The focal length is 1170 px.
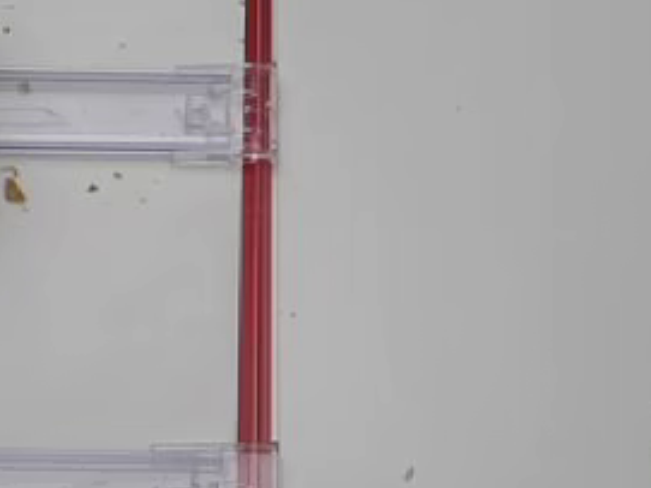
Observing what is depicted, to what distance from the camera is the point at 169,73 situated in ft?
1.361

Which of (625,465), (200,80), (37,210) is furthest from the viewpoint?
(200,80)

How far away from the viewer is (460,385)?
36.6 centimetres

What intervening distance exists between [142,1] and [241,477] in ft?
0.597

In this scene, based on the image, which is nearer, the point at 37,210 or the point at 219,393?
the point at 219,393

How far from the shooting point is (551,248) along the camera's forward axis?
1.284 feet

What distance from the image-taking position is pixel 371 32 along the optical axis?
430 mm

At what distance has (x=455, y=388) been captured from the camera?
1.200ft

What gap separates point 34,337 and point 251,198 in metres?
0.083

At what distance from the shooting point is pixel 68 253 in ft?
1.239

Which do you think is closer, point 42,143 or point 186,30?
point 42,143

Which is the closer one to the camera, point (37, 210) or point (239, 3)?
point (37, 210)

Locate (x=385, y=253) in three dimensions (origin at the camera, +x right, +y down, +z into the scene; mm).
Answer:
(19, 3, 386)

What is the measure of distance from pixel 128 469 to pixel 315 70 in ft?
0.510

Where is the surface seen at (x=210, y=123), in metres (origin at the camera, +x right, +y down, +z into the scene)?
(-0.040, -0.041, 0.405)

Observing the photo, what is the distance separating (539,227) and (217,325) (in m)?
0.112

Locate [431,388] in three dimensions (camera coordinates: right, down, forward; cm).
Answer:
(3.2, 4.3, 36.5)

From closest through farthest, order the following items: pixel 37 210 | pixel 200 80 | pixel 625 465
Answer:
1. pixel 625 465
2. pixel 37 210
3. pixel 200 80

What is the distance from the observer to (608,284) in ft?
1.269

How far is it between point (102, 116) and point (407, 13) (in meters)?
0.121

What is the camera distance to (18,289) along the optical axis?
37.0 cm

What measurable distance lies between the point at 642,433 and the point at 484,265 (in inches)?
2.67

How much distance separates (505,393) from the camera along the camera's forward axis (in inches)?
14.41
